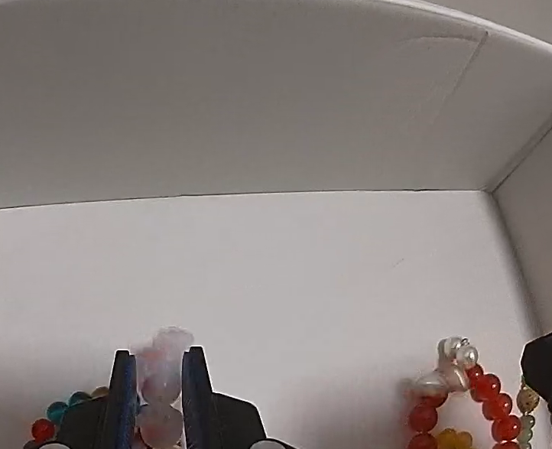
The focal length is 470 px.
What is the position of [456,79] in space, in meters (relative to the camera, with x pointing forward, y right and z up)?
(0.199, 0.086, 0.065)

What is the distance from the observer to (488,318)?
0.250 metres

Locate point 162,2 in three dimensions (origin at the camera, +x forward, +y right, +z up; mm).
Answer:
(134, -32, 70)

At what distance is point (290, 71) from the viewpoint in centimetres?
17.4

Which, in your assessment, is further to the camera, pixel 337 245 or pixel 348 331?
pixel 337 245

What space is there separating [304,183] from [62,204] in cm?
12.3

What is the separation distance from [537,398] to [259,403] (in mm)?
165

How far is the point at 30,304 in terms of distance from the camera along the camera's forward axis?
183 millimetres

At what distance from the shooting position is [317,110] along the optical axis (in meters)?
0.198

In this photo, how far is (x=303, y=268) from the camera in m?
0.230

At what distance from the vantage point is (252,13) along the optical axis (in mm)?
147

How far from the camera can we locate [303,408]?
0.644 feet

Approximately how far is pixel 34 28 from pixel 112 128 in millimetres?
57

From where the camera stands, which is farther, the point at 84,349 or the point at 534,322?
the point at 534,322

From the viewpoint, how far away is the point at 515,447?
20.5cm

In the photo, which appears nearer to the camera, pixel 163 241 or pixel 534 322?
pixel 163 241

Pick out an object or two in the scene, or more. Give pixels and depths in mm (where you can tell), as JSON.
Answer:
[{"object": "red bead bracelet", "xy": [456, 442]}, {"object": "white box", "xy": [235, 121], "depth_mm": 192}, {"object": "pearl strand", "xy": [452, 362]}, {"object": "pink bead bracelet", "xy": [163, 434]}]

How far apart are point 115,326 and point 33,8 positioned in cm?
13.3
